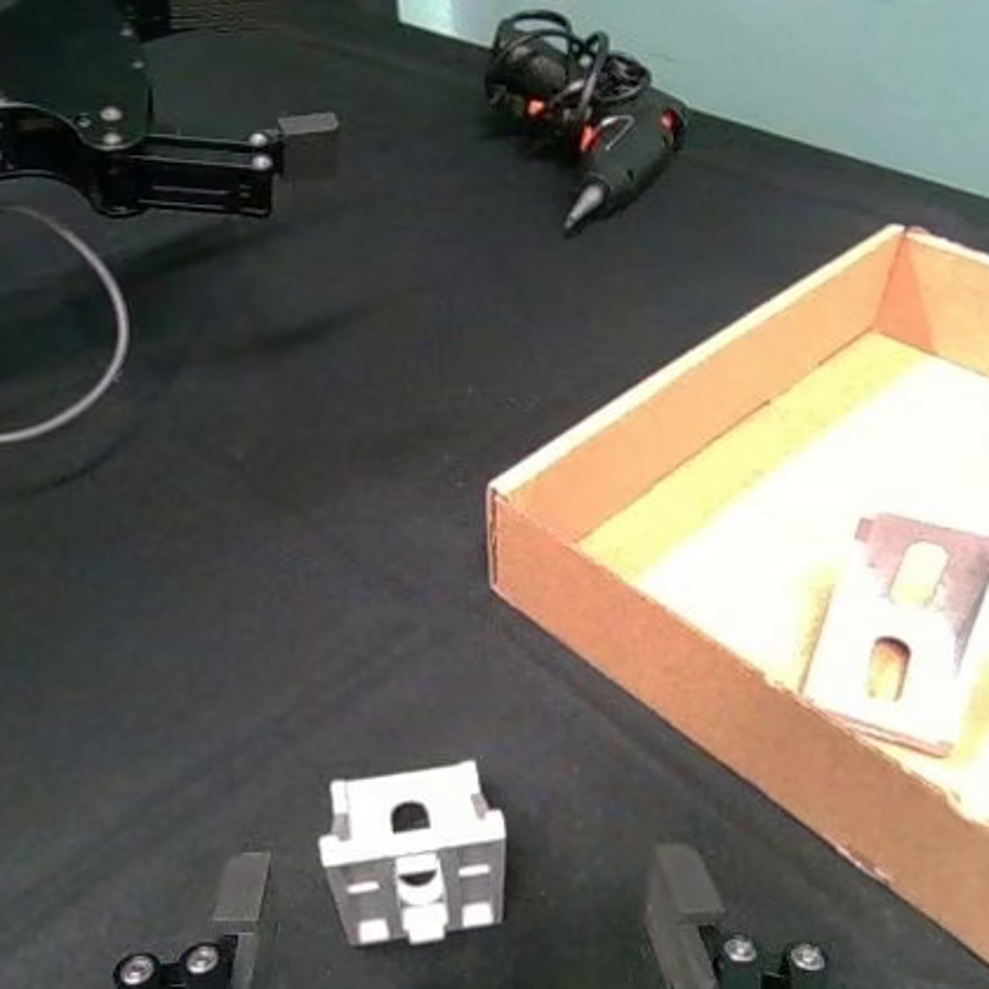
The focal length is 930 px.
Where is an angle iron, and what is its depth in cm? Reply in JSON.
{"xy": [413, 853], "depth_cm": 17.4}
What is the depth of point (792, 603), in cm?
25.8
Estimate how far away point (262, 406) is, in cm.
34.4
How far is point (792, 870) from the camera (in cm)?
20.7
